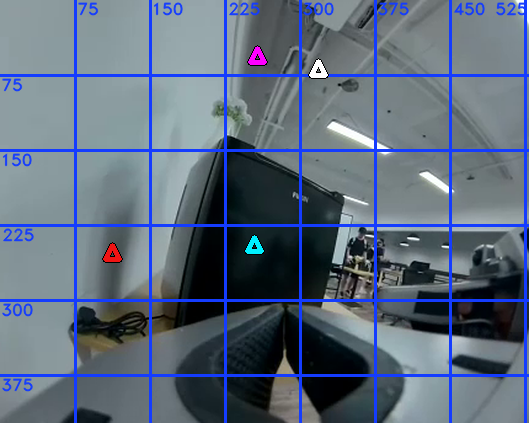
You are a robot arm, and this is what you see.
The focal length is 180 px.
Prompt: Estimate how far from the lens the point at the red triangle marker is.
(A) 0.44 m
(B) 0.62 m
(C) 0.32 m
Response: (A) 0.44 m

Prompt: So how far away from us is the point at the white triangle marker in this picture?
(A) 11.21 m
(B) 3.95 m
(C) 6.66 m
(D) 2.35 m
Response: (D) 2.35 m

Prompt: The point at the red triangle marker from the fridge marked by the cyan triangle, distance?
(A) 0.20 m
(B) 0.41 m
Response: (B) 0.41 m

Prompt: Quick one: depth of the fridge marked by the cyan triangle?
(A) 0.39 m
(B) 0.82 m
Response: (A) 0.39 m

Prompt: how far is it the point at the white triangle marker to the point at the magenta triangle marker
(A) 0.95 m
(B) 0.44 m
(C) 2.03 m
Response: (A) 0.95 m

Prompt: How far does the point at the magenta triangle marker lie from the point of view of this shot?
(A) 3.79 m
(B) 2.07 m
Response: (B) 2.07 m

